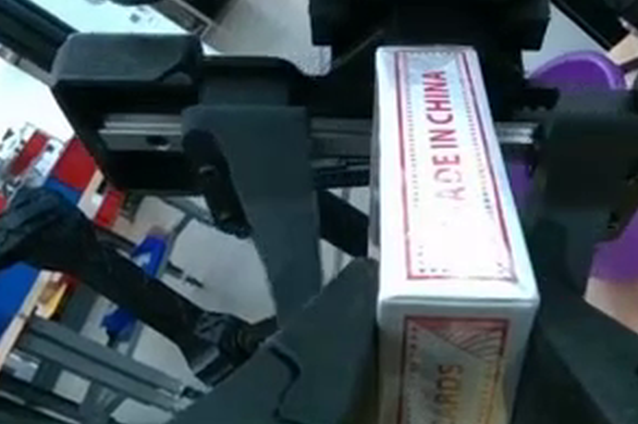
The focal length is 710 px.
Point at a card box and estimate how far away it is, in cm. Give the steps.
Pixel: (440, 244)
Endpoints: (377, 300), (536, 303)
Size in pixels = √((536 − 377)² + (303 − 300)²) = 159 px
True size ≈ 1.9 cm
Distance = focal length × true size / size in pixels = 710 × 1.9 / 159 = 8.5 cm
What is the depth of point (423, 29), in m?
0.18
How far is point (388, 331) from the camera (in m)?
0.09
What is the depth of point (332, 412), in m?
0.06
